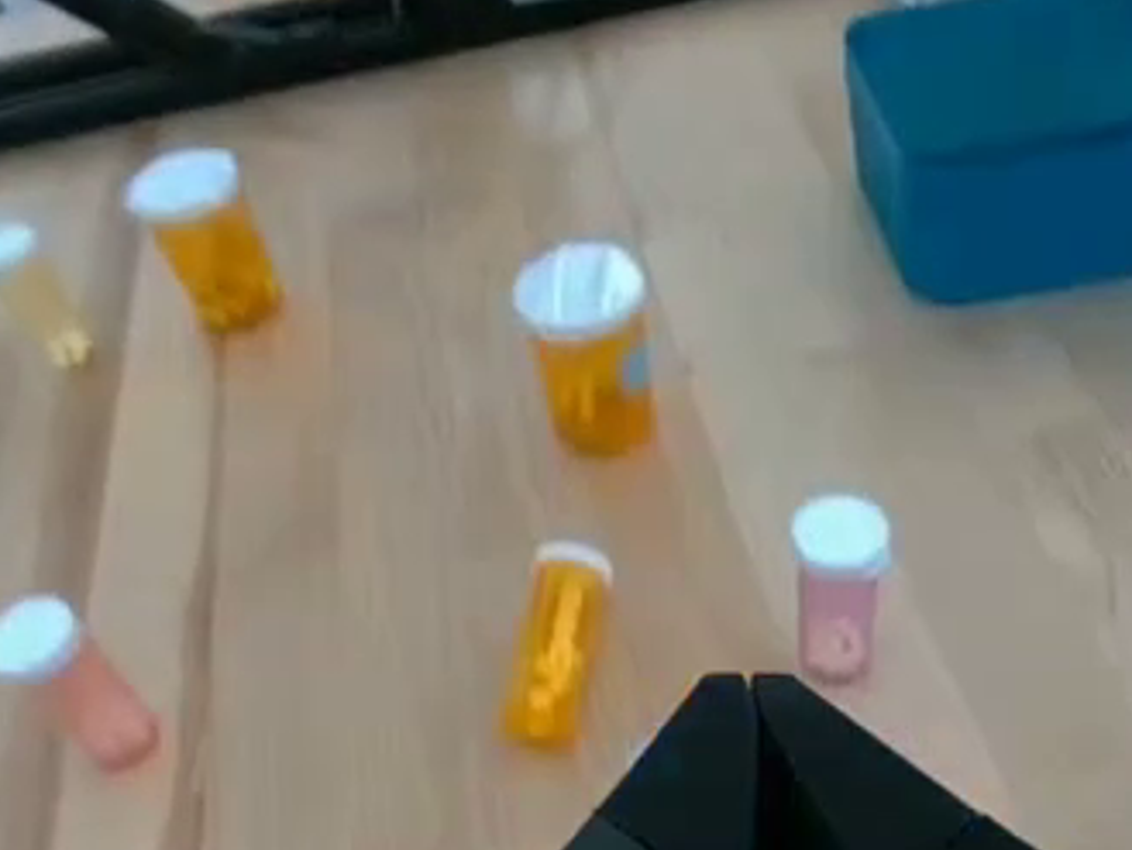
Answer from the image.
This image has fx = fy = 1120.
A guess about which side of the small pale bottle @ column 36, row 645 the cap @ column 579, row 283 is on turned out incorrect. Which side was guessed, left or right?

left

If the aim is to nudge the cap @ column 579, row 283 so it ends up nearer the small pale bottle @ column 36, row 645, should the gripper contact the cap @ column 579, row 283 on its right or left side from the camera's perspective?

right

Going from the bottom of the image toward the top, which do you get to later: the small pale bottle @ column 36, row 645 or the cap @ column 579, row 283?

the cap

